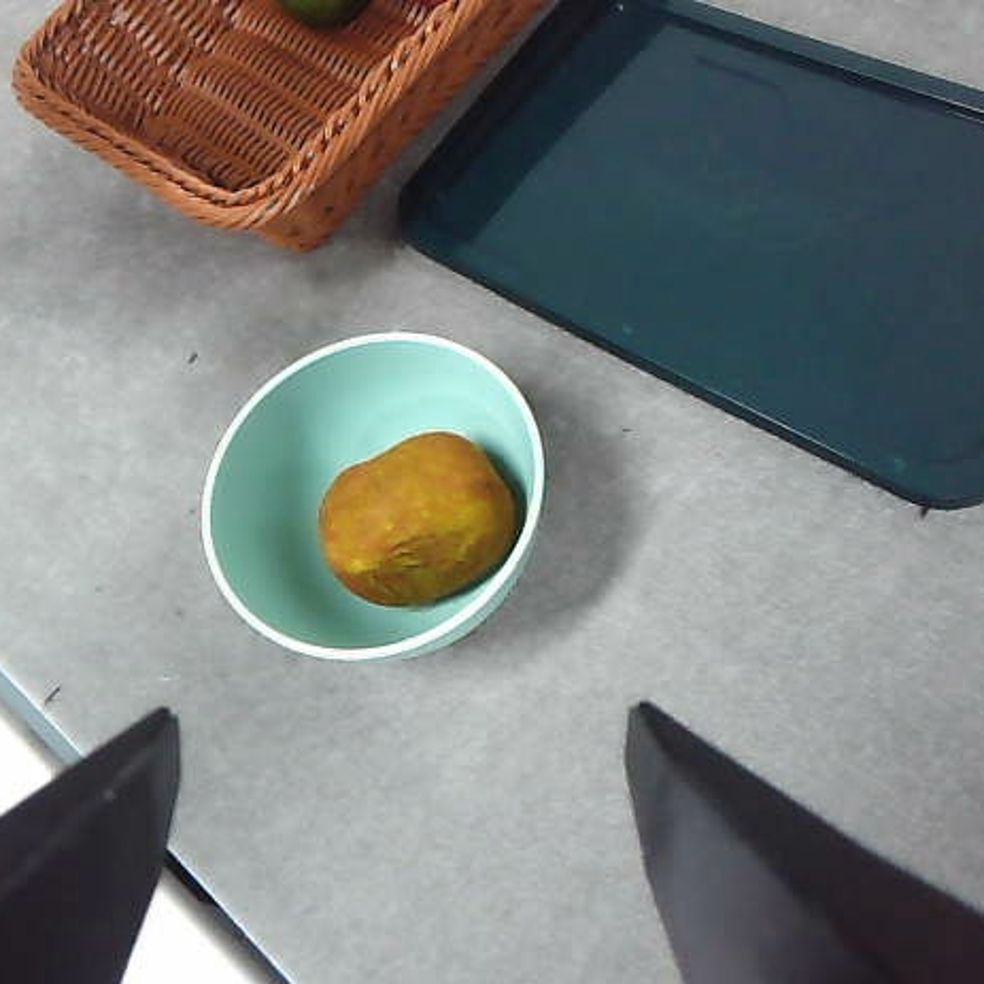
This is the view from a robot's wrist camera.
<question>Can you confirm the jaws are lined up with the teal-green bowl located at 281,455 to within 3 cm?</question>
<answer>No</answer>
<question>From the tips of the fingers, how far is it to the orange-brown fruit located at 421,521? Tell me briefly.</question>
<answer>About 20.1 cm from the orange-brown fruit located at 421,521.</answer>
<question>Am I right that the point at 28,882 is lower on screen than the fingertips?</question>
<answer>Yes.</answer>
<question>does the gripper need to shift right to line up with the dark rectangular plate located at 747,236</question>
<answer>Yes</answer>
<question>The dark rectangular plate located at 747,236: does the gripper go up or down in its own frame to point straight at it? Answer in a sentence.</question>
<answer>For pointing at the dark rectangular plate located at 747,236, the required vertical shift in the gripper's own frame is up.</answer>
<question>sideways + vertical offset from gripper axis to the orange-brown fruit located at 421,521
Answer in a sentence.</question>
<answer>The alignment correction needed for the orange-brown fruit located at 421,521 in the gripper's frame is 0.6 cm to the right and 4.9 cm down.</answer>
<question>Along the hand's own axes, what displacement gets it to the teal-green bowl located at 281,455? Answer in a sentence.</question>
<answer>The TCP reaches the teal-green bowl located at 281,455 after a tool-frame translation of 4.7 cm to the left, 4.2 cm down and 24.6 cm forward.</answer>
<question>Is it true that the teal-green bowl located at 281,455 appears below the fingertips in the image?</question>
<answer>No.</answer>
